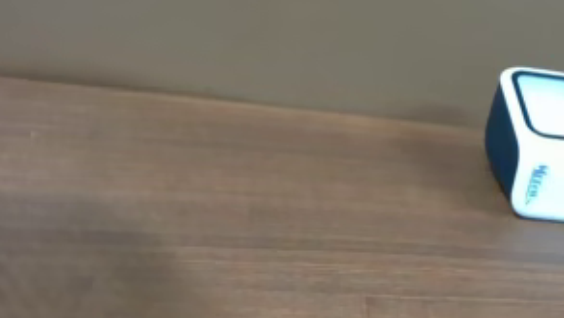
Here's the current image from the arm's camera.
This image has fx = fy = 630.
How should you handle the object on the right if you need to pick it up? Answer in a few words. Grip its sides gently
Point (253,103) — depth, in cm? 64.0 cm
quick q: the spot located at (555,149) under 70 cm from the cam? yes
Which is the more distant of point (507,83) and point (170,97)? point (170,97)
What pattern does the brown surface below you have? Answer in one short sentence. It has a streaky wood-grain pattern.
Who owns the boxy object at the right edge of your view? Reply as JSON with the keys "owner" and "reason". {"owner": null, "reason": "The photo doesn't show who owns it, so I can't tell."}
